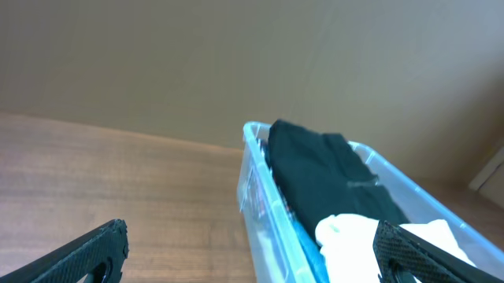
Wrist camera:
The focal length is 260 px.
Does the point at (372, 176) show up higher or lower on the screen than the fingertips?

higher

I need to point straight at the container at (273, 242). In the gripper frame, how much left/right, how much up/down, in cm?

right by 2.3 / down by 14.8

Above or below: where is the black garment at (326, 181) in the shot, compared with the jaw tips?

above

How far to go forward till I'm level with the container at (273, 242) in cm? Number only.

13.0

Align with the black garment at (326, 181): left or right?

right

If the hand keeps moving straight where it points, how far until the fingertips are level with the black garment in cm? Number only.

23.9

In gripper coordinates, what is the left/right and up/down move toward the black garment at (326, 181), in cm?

right by 10.7 / down by 14.3

